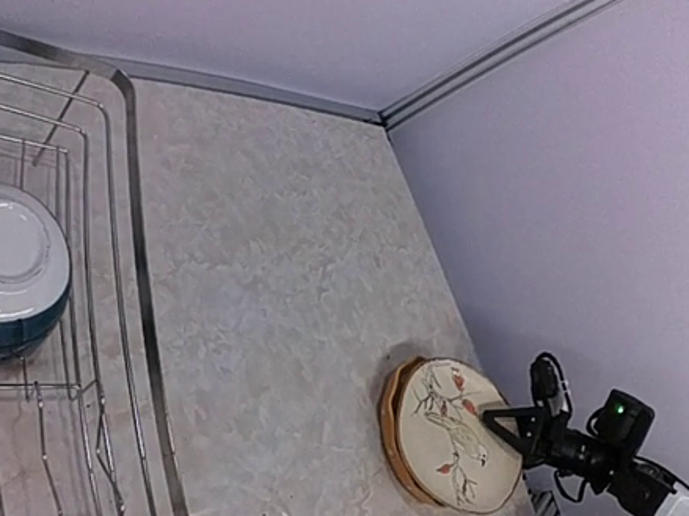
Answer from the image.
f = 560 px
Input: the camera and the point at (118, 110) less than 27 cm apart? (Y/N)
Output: N
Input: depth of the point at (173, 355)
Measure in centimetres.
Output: 44.5 cm
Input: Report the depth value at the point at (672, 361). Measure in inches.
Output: 29.3 in
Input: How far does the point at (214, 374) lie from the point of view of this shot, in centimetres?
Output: 46.8 cm
